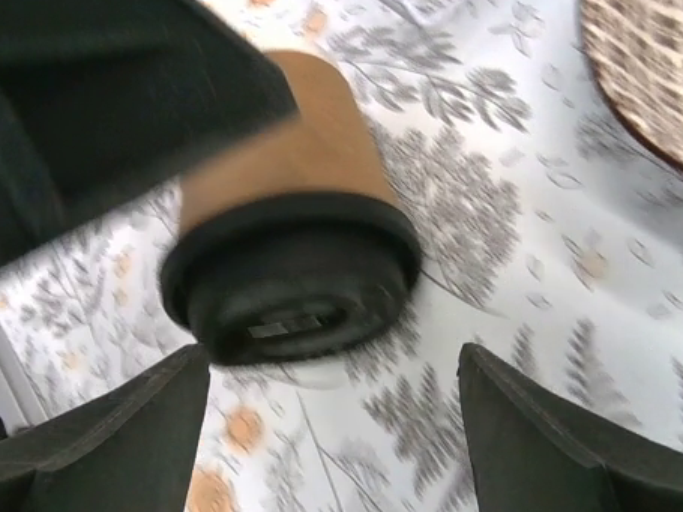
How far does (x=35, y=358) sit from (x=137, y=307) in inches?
3.97

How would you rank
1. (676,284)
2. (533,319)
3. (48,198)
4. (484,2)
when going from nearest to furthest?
(48,198) < (676,284) < (533,319) < (484,2)

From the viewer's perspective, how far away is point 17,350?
1.245ft

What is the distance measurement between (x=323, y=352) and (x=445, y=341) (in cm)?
4.6

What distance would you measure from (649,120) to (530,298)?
0.078 m

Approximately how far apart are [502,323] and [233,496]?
14.3 cm

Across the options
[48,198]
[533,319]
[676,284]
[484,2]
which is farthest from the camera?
[484,2]

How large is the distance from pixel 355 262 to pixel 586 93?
0.105m

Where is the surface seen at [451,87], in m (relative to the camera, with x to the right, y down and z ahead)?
(0.044, -0.067, 0.238)

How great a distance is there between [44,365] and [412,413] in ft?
0.828

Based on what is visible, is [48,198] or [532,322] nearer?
[48,198]

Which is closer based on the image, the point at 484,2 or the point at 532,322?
the point at 532,322

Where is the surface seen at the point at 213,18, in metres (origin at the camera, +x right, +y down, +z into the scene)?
(-0.025, -0.047, 0.118)

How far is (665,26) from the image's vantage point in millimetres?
170

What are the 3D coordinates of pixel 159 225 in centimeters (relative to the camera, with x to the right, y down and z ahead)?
(-9.9, -1.6, 32.2)

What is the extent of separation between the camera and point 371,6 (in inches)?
10.58

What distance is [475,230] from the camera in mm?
220

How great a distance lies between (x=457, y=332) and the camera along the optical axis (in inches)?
8.48

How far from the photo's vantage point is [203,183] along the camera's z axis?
17.9cm

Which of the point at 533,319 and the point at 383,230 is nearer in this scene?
the point at 383,230

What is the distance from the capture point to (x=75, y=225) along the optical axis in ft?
0.253

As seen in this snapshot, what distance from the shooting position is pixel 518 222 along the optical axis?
211mm

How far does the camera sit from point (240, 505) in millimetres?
254
